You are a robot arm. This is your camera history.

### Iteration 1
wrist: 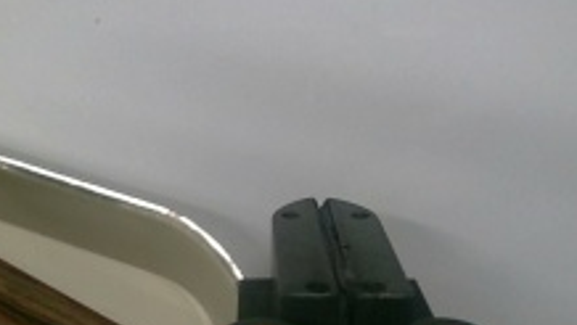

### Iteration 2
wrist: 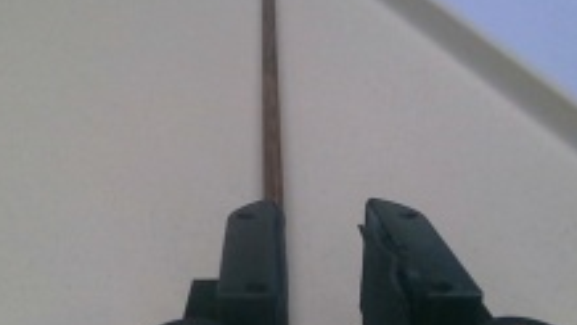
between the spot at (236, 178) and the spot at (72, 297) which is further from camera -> The spot at (236, 178).
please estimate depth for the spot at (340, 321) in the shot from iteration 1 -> 2.9 in.
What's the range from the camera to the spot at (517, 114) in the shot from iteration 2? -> 8.6 in.
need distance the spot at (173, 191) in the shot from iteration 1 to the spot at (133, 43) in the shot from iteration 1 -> 1.7 in.
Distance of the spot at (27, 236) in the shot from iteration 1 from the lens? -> 4.8 in.
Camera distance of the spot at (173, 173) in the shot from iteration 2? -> 7.9 in.
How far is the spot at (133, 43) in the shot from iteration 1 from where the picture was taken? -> 5.7 in.
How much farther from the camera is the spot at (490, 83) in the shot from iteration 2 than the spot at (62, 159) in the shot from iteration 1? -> 3.7 in.
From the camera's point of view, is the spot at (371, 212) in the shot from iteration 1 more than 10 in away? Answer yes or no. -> No.
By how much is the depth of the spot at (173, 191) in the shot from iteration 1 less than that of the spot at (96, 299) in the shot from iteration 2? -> 1.7 in.
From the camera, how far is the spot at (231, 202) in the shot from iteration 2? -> 7.6 in.
